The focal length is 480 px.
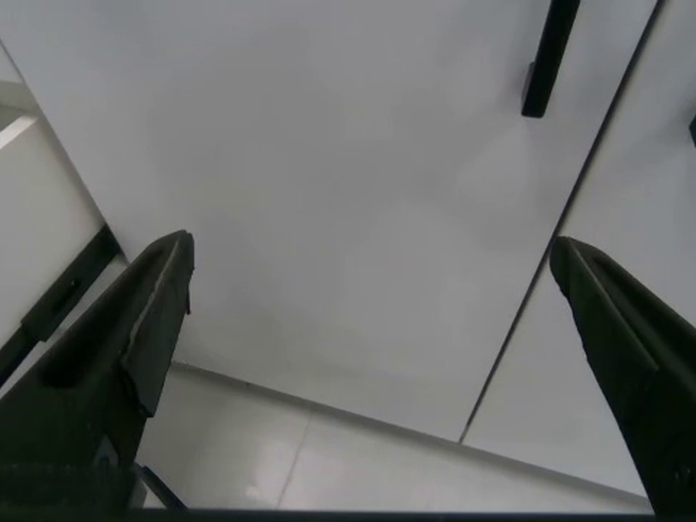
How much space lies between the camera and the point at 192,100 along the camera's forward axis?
323 millimetres

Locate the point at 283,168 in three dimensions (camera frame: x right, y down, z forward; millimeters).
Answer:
(-46, -67, 344)

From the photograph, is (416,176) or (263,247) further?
(263,247)

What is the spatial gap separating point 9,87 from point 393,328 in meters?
0.38

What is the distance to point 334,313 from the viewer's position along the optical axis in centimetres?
46.5

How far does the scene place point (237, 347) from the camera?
60.2 centimetres

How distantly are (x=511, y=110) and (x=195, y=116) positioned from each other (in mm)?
212

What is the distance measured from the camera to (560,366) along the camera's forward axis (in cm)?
40.7

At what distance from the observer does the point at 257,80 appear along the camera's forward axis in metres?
0.29

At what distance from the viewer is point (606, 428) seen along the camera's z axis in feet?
1.50

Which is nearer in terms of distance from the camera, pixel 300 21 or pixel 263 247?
pixel 300 21

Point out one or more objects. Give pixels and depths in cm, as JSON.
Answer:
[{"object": "white cabinet door", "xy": [312, 189], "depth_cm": 34.9}]

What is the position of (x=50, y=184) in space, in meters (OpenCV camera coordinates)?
(-0.288, -0.074, 0.453)

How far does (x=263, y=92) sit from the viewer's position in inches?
11.75

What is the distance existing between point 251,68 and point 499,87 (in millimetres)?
146

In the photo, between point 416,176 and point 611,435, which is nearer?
point 416,176

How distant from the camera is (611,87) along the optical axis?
0.23 m

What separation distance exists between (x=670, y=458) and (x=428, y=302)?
0.32 metres
